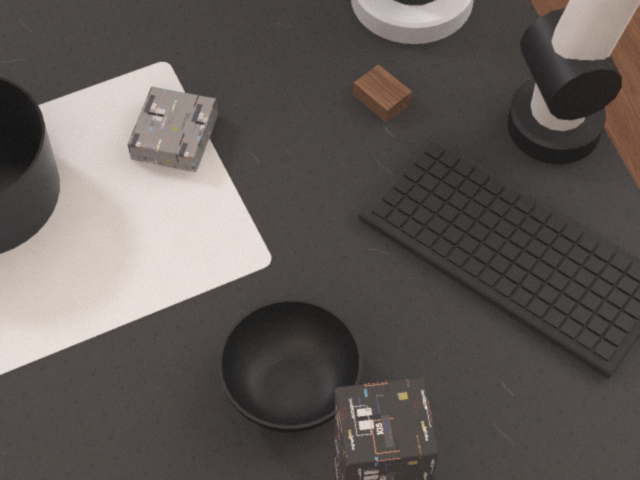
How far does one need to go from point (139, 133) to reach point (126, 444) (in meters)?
0.34

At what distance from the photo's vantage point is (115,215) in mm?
1282

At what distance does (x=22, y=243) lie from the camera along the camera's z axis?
1264 mm

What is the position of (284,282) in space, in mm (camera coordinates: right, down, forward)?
(-36, 43, 1239)

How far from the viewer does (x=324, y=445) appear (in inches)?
45.10

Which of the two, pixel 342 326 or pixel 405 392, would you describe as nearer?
pixel 405 392

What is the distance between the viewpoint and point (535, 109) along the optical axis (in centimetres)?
129.4

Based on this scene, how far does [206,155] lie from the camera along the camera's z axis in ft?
4.34

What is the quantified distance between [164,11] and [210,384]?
0.49m

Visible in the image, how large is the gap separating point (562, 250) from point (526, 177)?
10.6 centimetres

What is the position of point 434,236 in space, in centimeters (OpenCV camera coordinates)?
(11.7, -0.4, 124.7)

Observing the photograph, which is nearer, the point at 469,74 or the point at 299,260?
the point at 299,260

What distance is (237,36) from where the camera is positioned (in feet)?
4.63

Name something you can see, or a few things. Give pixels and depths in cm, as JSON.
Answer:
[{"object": "block", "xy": [382, 93], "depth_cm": 134.0}]

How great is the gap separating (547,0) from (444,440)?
1.69 m

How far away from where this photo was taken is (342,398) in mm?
951

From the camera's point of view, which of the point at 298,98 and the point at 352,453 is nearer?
the point at 352,453

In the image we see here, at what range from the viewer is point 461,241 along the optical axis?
1.24 metres
